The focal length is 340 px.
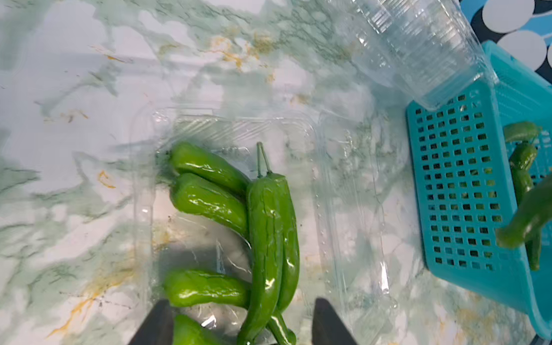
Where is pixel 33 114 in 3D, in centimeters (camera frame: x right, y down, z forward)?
(-13.5, -3.0, 17.0)

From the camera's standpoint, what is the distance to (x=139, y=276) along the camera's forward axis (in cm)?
20.6

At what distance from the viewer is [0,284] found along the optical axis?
15.8 cm

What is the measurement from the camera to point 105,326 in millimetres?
191

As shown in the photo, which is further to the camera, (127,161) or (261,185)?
(261,185)

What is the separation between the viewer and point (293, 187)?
0.303 m

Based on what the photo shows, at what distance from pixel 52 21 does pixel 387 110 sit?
36.4cm

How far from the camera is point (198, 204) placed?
0.207 meters

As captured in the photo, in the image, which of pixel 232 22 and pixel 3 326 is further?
pixel 232 22

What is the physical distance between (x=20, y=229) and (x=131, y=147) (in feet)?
0.237

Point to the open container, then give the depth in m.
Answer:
(145, 166), 0.213 m

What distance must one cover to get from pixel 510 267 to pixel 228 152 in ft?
0.920

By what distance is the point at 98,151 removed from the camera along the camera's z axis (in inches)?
7.59

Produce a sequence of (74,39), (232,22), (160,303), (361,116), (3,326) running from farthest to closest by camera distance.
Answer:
(361,116), (232,22), (74,39), (3,326), (160,303)

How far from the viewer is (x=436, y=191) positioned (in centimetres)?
41.4

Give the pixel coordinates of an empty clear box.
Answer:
[410,21]

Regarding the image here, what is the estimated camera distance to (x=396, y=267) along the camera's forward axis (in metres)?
0.396

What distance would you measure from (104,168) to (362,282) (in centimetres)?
26.2

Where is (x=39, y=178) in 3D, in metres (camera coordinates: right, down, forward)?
(-0.129, 0.003, 0.171)
